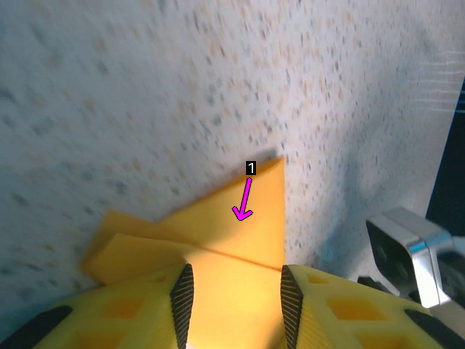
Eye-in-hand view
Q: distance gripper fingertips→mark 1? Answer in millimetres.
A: 23
